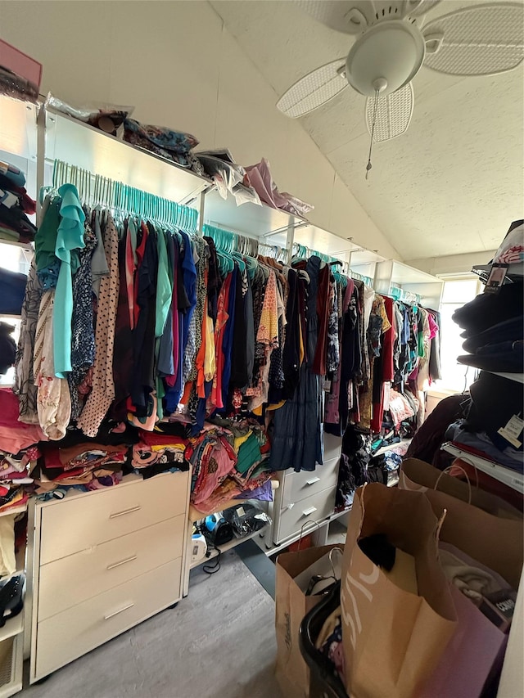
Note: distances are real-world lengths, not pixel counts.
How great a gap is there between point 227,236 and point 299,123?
1291mm

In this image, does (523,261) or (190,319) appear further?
(190,319)

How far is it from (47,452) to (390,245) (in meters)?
3.38

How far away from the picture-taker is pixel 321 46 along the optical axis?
174cm

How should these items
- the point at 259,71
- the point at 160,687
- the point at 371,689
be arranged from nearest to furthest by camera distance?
the point at 371,689 < the point at 160,687 < the point at 259,71

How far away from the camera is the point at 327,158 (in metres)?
2.46

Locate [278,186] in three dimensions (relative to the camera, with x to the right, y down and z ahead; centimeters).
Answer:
(13, -126, 224)

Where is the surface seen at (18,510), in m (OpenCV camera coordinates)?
(-0.93, 0.62, 1.10)

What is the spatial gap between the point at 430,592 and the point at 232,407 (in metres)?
1.06

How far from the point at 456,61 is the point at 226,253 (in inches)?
45.1

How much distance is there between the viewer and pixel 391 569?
72 centimetres

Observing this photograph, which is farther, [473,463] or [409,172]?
[409,172]

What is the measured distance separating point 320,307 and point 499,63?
3.69 feet

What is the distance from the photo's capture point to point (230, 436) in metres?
1.68

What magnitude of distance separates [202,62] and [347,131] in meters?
1.10

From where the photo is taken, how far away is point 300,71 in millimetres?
1937

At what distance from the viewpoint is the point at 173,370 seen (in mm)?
1134

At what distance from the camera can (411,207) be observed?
259cm

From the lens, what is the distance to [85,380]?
1.09m

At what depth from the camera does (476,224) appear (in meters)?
2.50

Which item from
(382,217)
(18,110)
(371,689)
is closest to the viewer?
(371,689)

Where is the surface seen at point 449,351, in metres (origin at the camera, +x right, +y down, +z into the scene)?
(2.20, 0.03, 3.36)
